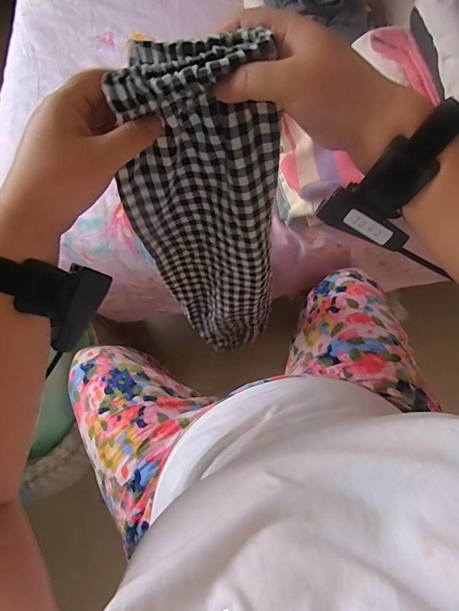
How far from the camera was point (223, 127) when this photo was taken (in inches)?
11.06

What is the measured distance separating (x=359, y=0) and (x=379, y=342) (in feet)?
2.21

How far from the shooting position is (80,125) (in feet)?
0.83

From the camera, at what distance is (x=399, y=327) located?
56.1cm

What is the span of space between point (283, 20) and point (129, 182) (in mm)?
167

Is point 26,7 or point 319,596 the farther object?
point 26,7

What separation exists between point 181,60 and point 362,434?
27.7 cm

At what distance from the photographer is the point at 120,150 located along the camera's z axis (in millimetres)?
259

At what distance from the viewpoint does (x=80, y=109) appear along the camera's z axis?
0.838ft

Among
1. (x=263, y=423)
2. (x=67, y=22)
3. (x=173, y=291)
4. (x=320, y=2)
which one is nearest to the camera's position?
(x=263, y=423)

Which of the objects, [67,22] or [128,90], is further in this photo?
[67,22]

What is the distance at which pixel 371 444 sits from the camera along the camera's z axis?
0.23m

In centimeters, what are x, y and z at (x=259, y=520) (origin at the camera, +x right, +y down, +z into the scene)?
(1.6, 11.6, 20.0)

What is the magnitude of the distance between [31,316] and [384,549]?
0.25 metres

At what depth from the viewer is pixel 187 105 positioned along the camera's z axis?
0.895 feet

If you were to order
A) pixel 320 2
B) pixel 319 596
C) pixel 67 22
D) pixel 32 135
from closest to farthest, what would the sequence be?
pixel 319 596 < pixel 32 135 < pixel 320 2 < pixel 67 22

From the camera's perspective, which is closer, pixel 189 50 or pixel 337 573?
pixel 337 573

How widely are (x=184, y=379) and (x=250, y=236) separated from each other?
34.75 inches

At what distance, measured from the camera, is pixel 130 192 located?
336 mm

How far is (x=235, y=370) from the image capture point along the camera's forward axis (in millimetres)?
1228

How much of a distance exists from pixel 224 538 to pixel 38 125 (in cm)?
26.4

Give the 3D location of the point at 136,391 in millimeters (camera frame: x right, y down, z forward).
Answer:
(-137, 127, 545)

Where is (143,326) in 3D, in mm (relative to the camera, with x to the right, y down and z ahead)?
(-265, 63, 1139)
